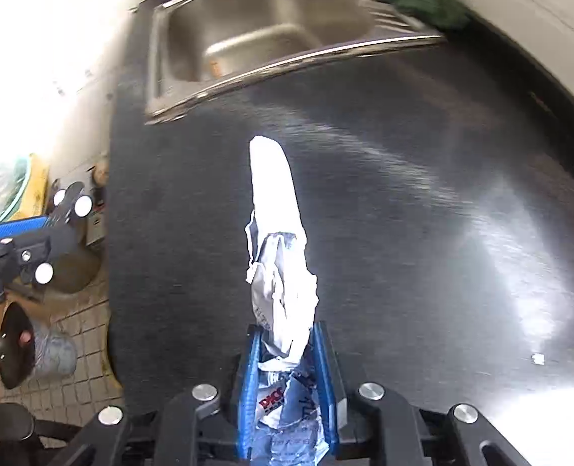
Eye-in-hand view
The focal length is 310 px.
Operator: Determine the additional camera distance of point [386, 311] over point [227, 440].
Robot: 126 mm
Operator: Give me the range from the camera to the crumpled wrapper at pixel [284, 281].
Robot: 96 mm
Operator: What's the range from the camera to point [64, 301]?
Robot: 1108 mm
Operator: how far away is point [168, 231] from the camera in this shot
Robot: 241 mm
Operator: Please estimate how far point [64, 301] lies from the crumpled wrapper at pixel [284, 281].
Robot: 1459 mm
